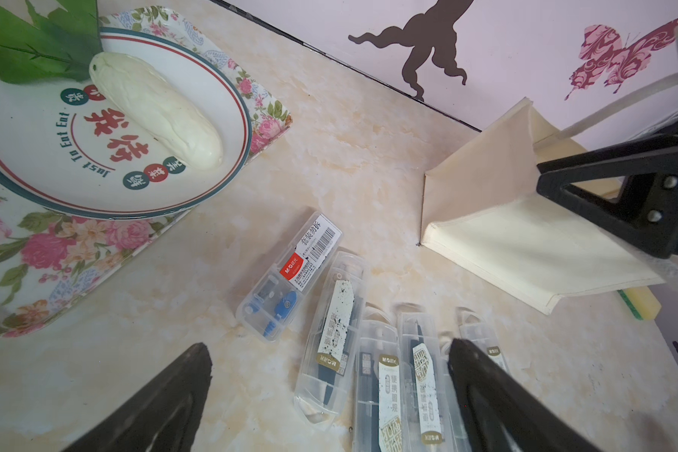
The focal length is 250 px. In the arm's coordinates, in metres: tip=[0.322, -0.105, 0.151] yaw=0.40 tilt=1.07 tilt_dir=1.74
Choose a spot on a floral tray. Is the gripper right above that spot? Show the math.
Floral tray: at (38, 257)
Going straight down, the gripper lands at: (260, 372)
Offset right in the picture ~ -0.164 m
Offset up in the picture ~ 0.063 m
Picture right, in the arm's axes = (cos(yaw), sin(yaw)) = (cos(0.40), sin(0.40)) = (0.921, 0.389)
Picture up, in the arm's axes = (-sin(yaw), cos(yaw)) = (-0.389, 0.921)
Move = offset right * picture right + offset up * picture up = -0.164 * (0.921, 0.389) + 0.063 * (-0.389, 0.921) = (-0.176, -0.006) m
Target = tip + move = (0.322, -0.105) + (-0.176, -0.006) = (0.146, -0.111) m
Distance to move = sqrt((-0.176)**2 + (-0.006)**2) = 0.176 m
Lined up (within 0.02 m)? 0.176 >= 0.02, so no
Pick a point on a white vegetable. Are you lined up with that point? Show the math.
White vegetable: at (128, 81)
Going straight down, the gripper lands at: (260, 372)
Offset right in the picture ~ -0.142 m
Offset up in the picture ~ 0.186 m
Picture right, in the arm's axes = (cos(yaw), sin(yaw)) = (cos(0.40), sin(0.40)) = (0.921, 0.389)
Picture up, in the arm's axes = (-sin(yaw), cos(yaw)) = (-0.389, 0.921)
Move = offset right * picture right + offset up * picture up = -0.142 * (0.921, 0.389) + 0.186 * (-0.389, 0.921) = (-0.203, 0.116) m
Target = tip + move = (0.322, -0.105) + (-0.203, 0.116) = (0.119, 0.011) m
Distance to move = sqrt((-0.203)**2 + 0.116**2) = 0.234 m
Lined up (within 0.02 m)? 0.234 >= 0.02, so no
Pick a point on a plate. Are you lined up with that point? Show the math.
Plate: at (48, 135)
Going straight down, the gripper lands at: (260, 372)
Offset right in the picture ~ -0.193 m
Offset up in the picture ~ 0.151 m
Picture right, in the arm's axes = (cos(yaw), sin(yaw)) = (cos(0.40), sin(0.40)) = (0.921, 0.389)
Picture up, in the arm's axes = (-sin(yaw), cos(yaw)) = (-0.389, 0.921)
Move = offset right * picture right + offset up * picture up = -0.193 * (0.921, 0.389) + 0.151 * (-0.389, 0.921) = (-0.236, 0.064) m
Target = tip + move = (0.322, -0.105) + (-0.236, 0.064) = (0.086, -0.041) m
Distance to move = sqrt((-0.236)**2 + 0.064**2) = 0.245 m
Lined up (within 0.02 m)? 0.245 >= 0.02, so no
